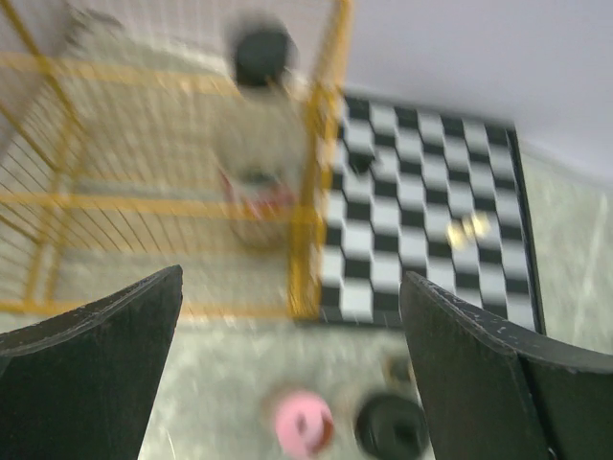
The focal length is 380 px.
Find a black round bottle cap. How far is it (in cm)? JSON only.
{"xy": [262, 43], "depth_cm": 17.8}
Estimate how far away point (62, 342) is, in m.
0.08
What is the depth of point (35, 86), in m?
0.46
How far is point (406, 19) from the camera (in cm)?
43.0
